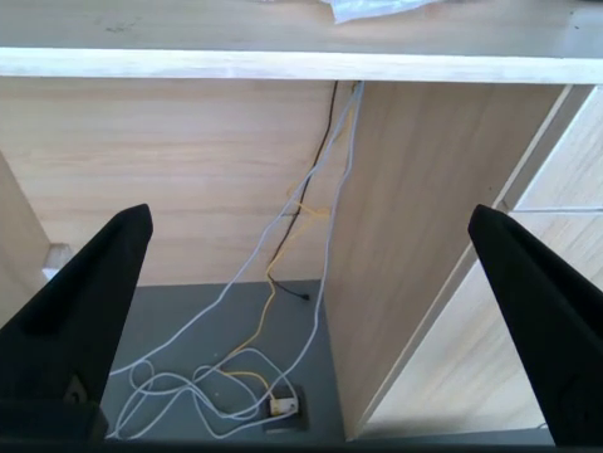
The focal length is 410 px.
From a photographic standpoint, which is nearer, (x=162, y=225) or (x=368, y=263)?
(x=368, y=263)

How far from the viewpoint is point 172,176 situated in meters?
0.917

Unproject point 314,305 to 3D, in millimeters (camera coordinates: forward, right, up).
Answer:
(1183, 38, -223)

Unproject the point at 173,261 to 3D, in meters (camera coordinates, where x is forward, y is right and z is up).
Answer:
(1.122, -0.344, -0.095)

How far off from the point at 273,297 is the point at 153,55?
1005mm

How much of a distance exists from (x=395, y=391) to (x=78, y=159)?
765 millimetres

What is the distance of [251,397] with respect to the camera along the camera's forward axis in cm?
102.1

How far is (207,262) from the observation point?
1142mm

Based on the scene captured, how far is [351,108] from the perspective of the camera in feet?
2.639

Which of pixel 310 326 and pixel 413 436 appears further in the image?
pixel 310 326

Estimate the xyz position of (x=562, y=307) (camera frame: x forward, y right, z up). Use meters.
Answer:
(0.093, 0.056, -0.018)

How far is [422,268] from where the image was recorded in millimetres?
570

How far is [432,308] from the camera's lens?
0.546 meters

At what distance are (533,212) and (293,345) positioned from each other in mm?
822

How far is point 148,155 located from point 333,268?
0.508 m

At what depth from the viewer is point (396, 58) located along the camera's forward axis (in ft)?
0.825

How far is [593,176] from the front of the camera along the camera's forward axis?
36.4cm

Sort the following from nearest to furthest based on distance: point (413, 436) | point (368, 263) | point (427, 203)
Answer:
1. point (427, 203)
2. point (368, 263)
3. point (413, 436)

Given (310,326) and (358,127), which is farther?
(310,326)

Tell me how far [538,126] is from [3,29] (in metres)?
0.386

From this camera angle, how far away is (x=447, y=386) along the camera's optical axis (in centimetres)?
72.2

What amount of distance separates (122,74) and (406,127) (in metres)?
0.462

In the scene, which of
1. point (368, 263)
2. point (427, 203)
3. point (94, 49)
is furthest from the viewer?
point (368, 263)
